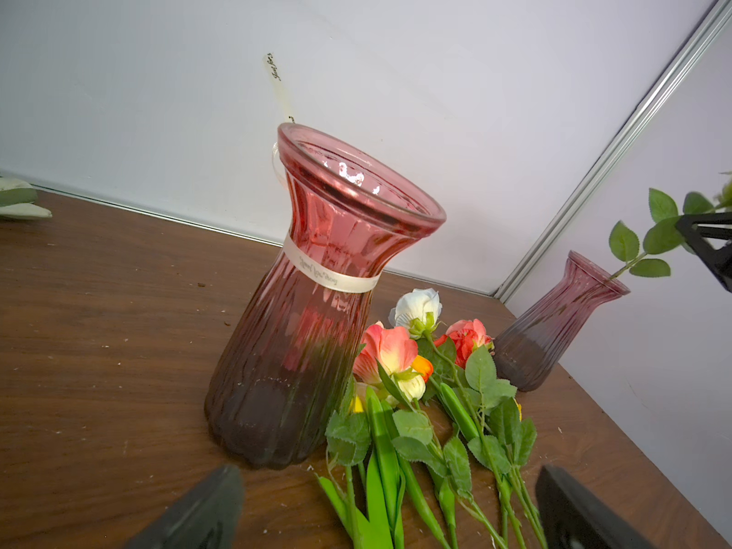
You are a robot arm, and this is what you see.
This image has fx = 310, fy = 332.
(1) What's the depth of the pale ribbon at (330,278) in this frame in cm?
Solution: 17.1
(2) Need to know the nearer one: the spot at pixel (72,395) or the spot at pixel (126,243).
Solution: spot at pixel (72,395)
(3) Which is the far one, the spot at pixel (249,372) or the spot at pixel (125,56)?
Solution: spot at pixel (125,56)
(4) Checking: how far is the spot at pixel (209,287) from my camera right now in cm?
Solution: 37.4
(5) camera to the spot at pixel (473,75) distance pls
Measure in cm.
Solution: 50.8
